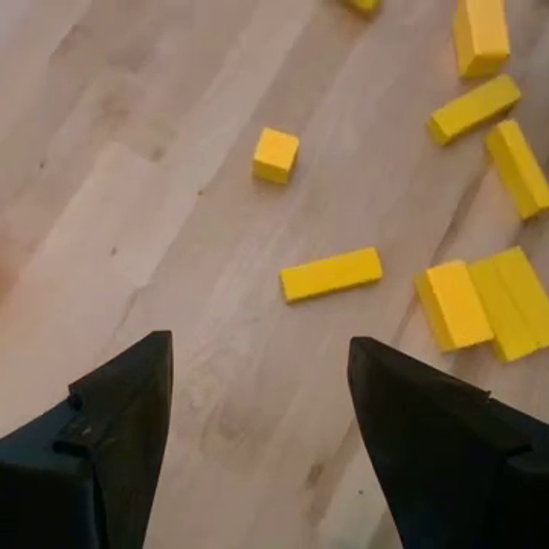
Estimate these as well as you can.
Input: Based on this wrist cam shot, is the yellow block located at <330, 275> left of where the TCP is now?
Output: No.
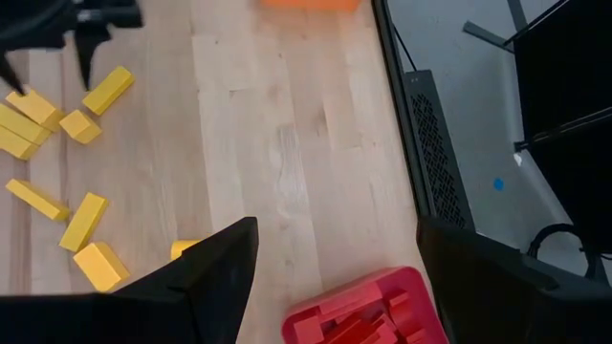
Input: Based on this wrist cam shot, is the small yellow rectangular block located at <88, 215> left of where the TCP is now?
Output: Yes.
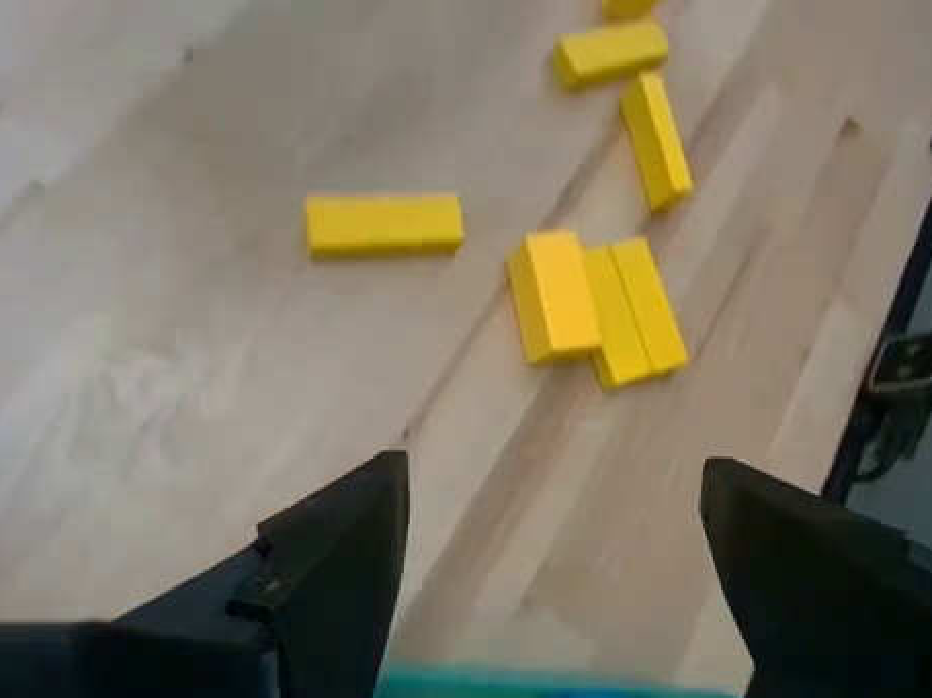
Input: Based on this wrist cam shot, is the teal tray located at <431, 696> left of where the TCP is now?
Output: Yes.
